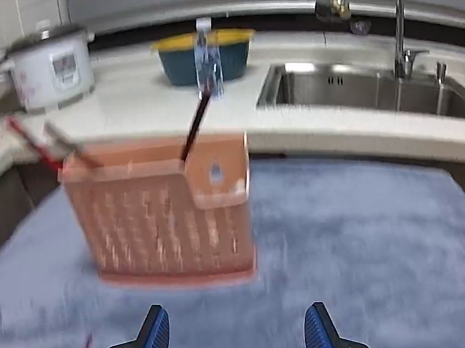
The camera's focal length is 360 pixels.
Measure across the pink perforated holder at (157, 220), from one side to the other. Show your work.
Physical size ≈ 15.8 cm
Edge pixels: (151, 139), (163, 285)
Apparent size = sqrt((163 - 151)^2 + (285 - 139)^2) = 146 px
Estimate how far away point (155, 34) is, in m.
1.114
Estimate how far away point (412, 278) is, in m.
0.345
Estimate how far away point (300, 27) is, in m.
1.038
